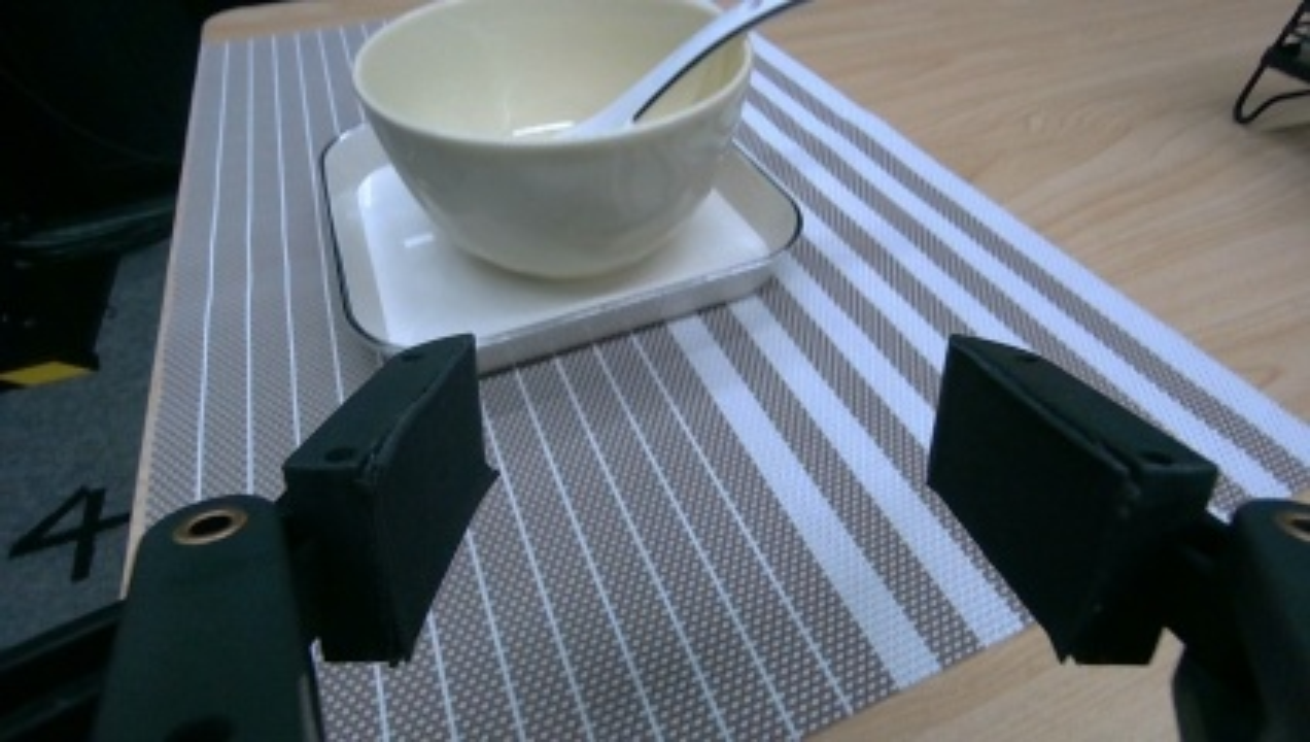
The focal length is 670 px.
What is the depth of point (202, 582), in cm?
5.8
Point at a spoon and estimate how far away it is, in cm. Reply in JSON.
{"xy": [644, 94], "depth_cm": 21.7}
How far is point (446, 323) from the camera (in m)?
0.218
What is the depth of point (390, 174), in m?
0.278
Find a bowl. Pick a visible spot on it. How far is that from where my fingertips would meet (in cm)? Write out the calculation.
Where the fingertips would meet: pixel (714, 383), depth: about 11.2 cm
Bowl: pixel (483, 72), depth: about 24.5 cm
Ahead = object depth - fingertip depth = 24.5 - 11.2 = 13.3 cm
Right of the fingertips: about -7.3 cm
Down from the fingertips: about -11.2 cm
Straight-line distance = sqrt(ahead^2 + right^2 + down^2) = sqrt(13.3^2 + (-7.3)^2 + (-11.2)^2) = 18.9 cm
